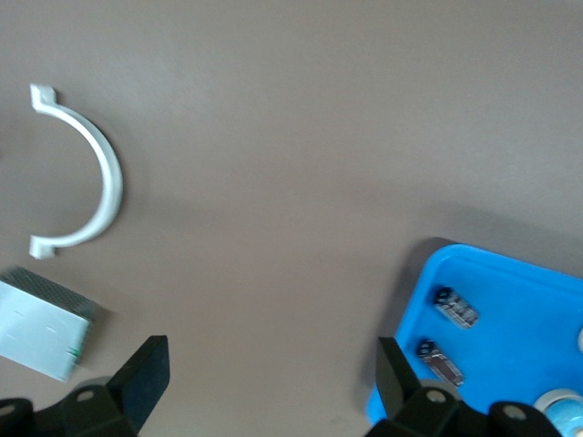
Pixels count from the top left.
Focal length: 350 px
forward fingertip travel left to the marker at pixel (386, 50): not in view
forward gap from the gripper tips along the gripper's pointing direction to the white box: 0.252 metres
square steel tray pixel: no square steel tray in view
